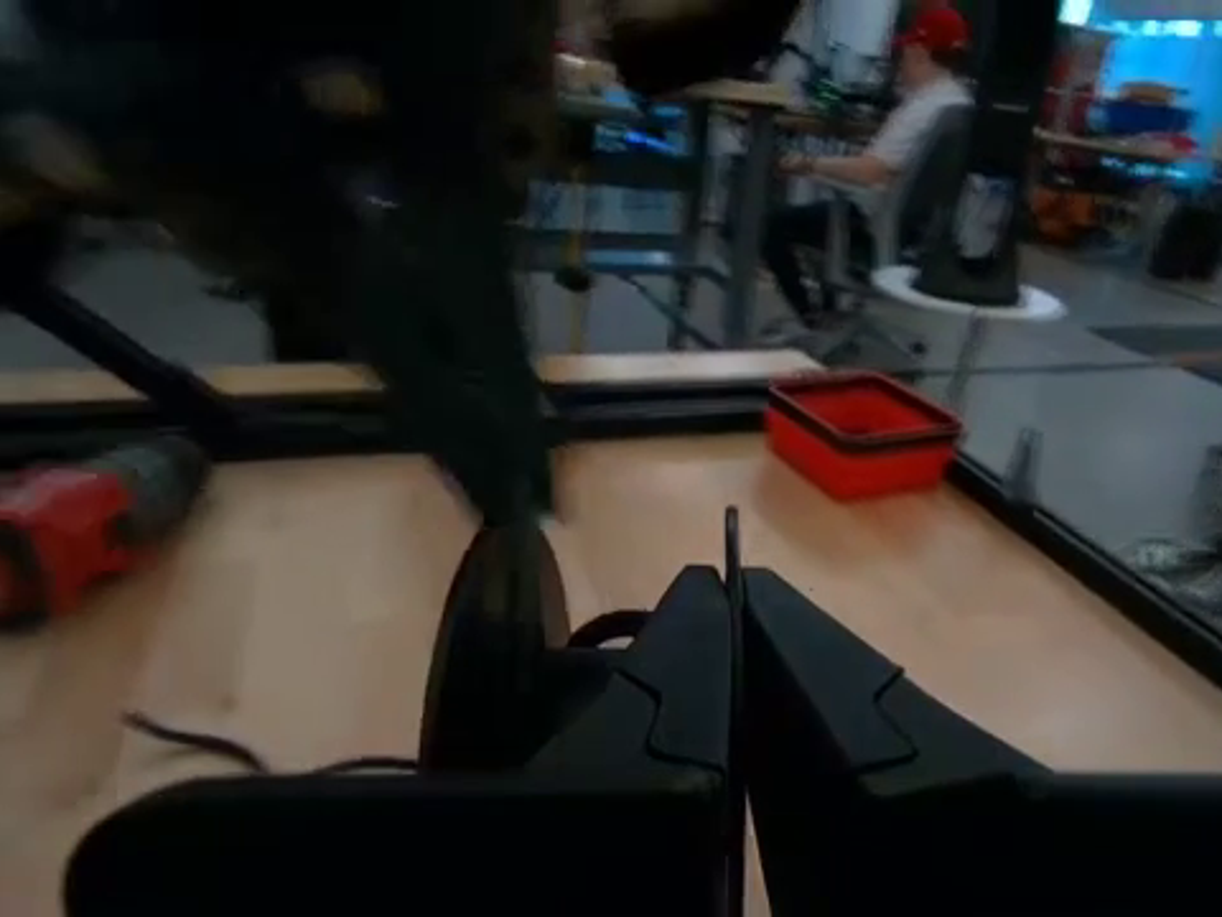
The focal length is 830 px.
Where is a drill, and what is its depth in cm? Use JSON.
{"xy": [11, 538], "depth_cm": 36.6}
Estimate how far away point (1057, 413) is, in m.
3.037
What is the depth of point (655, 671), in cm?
7.4
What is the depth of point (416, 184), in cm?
12.2
